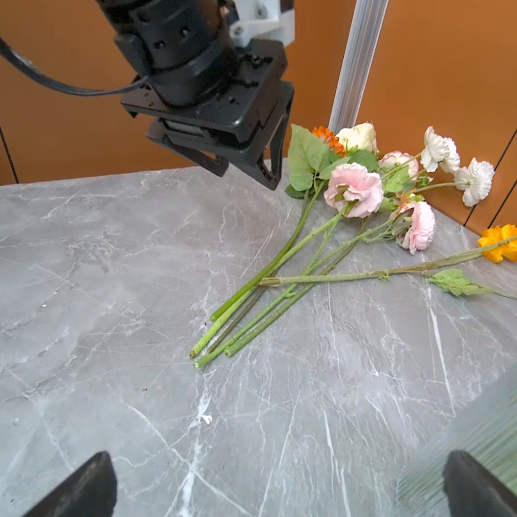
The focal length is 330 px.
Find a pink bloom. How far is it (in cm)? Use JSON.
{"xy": [355, 183], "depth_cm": 44.1}
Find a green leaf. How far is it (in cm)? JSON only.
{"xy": [450, 280], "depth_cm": 41.6}
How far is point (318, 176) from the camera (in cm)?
54.7
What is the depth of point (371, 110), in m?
0.713
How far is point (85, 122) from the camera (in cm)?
50.2
